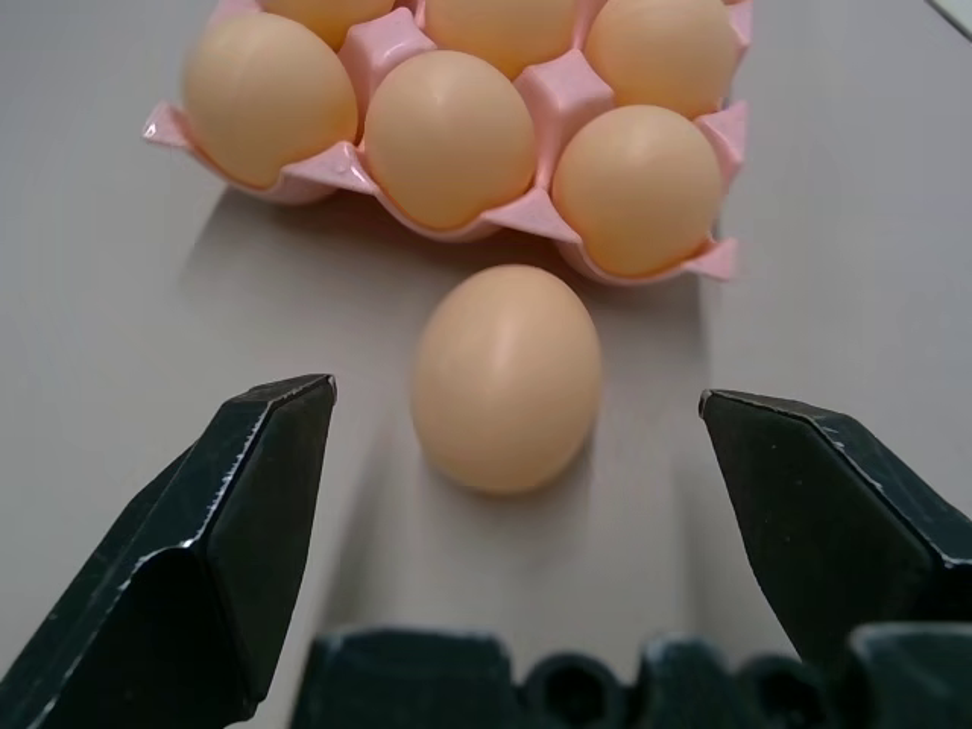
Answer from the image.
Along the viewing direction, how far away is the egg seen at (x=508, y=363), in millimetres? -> ~110 mm
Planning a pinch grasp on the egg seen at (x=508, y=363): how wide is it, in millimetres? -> ~37 mm
